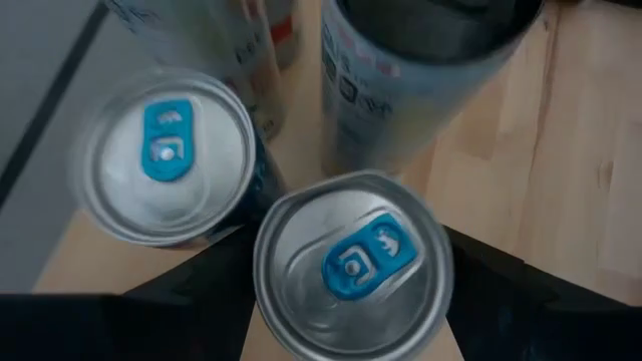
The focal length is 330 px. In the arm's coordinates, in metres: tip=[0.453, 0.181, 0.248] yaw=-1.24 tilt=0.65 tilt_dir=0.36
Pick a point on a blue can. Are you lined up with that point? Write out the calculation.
Blue can: at (350, 266)
Spot straight below the gripper: (353, 240)
Error right in the picture ~ -0.002 m
Error up in the picture ~ -0.010 m
Picture right, in the arm's axes = (cos(yaw), sin(yaw)) = (cos(-1.24), sin(-1.24)) = (0.325, -0.946)
Picture up, in the arm's axes = (-sin(yaw), cos(yaw)) = (0.946, 0.325)
Move = error right * picture right + error up * picture up = -0.002 * (0.325, -0.946) + (-0.010) * (0.946, 0.325) = (-0.010, -0.001) m
Goal = tip + move = (0.453, 0.181) + (-0.010, -0.001) = (0.443, 0.180) m
Distance to move = sqrt((-0.010)**2 + (-0.001)**2) = 0.010 m
Lined up (within 0.02 m)? 0.010 < 0.02, so yes
